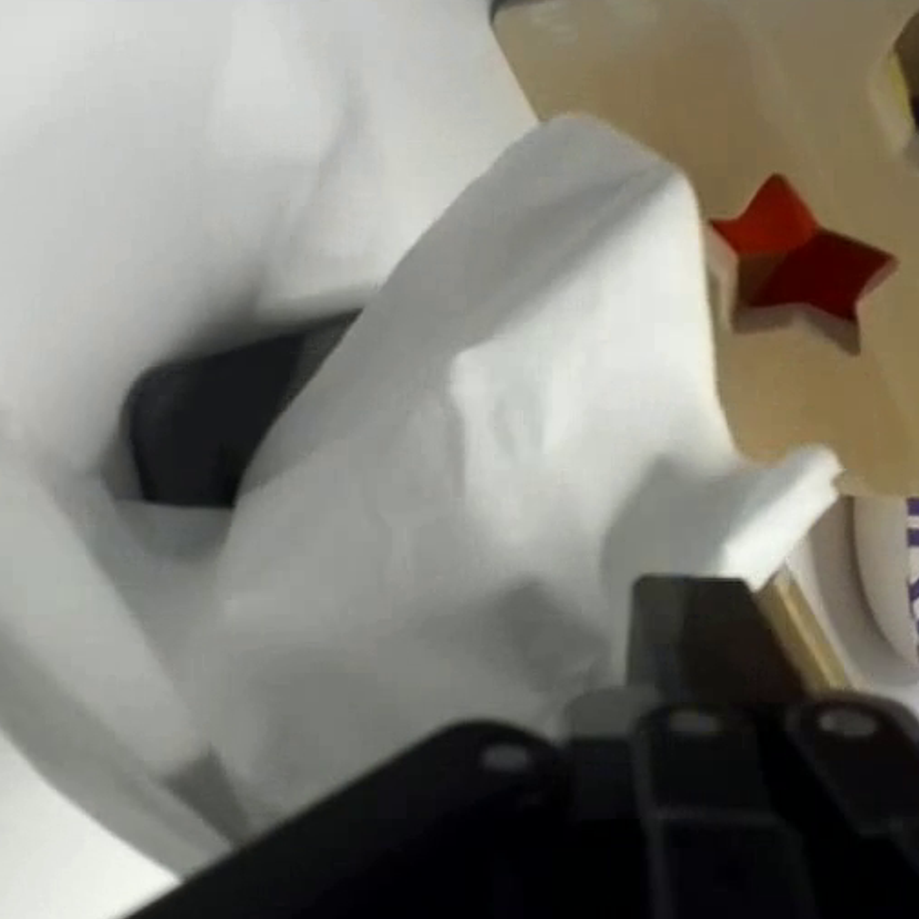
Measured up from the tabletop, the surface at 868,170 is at 6.9 cm.
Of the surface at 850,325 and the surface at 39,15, the surface at 850,325 is higher.
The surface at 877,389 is 5.2 cm above the tabletop.
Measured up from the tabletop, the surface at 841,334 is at 4.8 cm.
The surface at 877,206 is 6.8 cm above the tabletop.
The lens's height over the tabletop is 18.5 cm.
